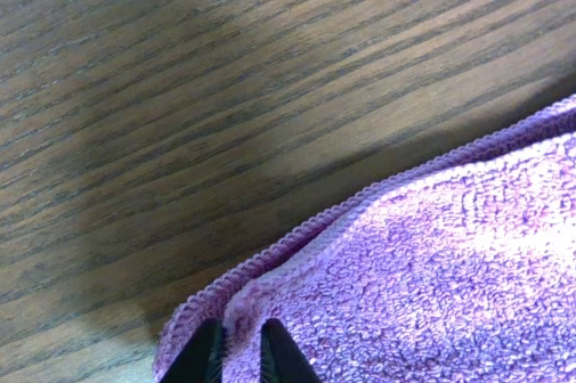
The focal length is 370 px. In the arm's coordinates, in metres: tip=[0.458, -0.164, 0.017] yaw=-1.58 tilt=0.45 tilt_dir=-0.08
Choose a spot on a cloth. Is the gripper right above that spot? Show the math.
Cloth: pixel (418, 261)
Spot straight below the gripper: (233, 323)
Error right in the image ≈ 0.056 m
Error up in the image ≈ 0.018 m
Image right, in the arm's axes = (cos(yaw), sin(yaw)) = (cos(-1.58), sin(-1.58)) = (-0.009, -1.000)
Image up, in the arm's axes = (-sin(yaw), cos(yaw)) = (1.000, -0.009)
Move = error right · image right + error up · image up = 0.056 · (-0.009, -1.000) + 0.018 · (1.000, -0.009) = (0.017, -0.056) m
Goal = tip + move = (0.458, -0.164) + (0.017, -0.056) = (0.475, -0.220) m
Length of the move = √(0.017² + (-0.056)²) = 0.059 m
Lined up (within 0.02 m)? 0.059 ≥ 0.02, so no
